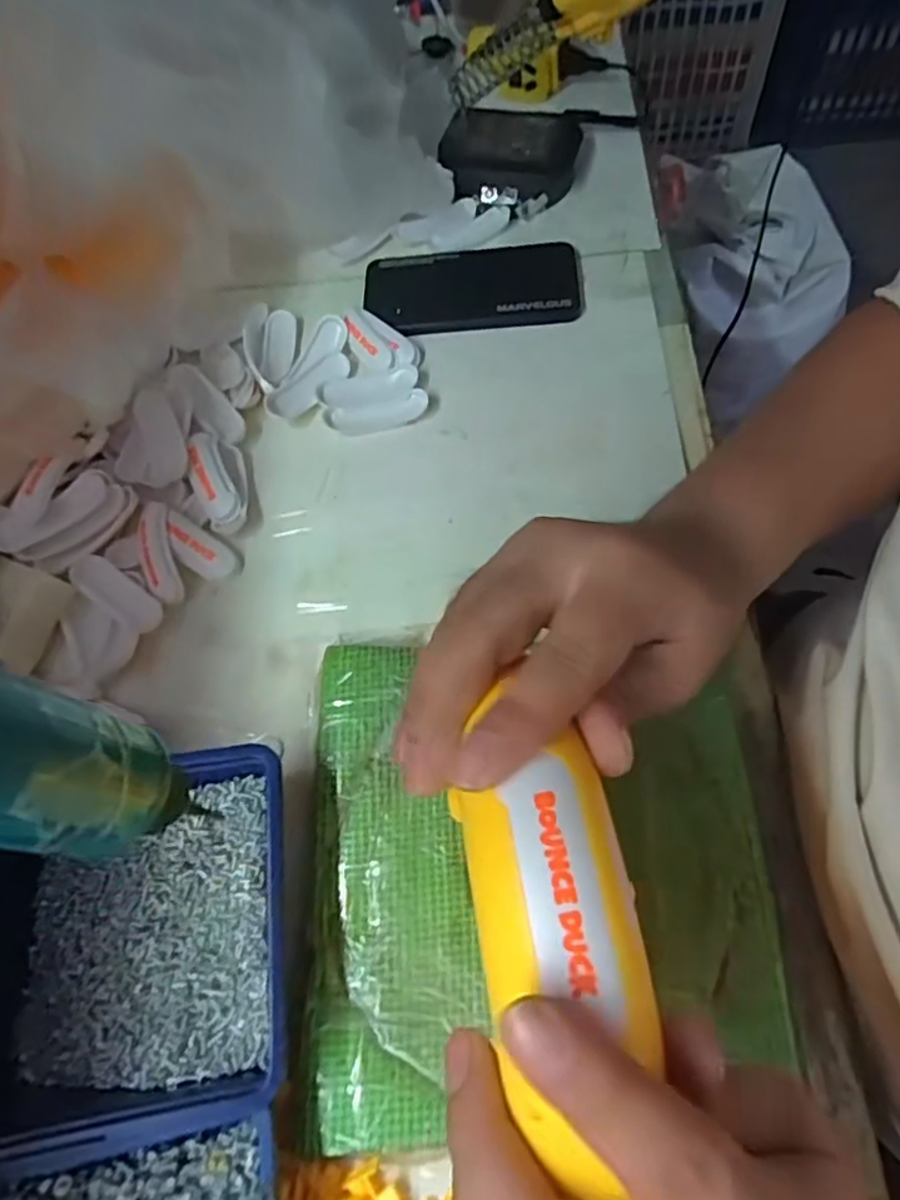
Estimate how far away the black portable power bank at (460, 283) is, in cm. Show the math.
Edges: (363, 301), (582, 280)
Real span ≈ 16.4 cm
Span in the image = √((582 - 363)² + (301 - 280)²) = 220 px
Focal length ≈ 700 px
Depth = focal length · real span / span in the image = 700 · 16.4 / 220 = 52.2 cm
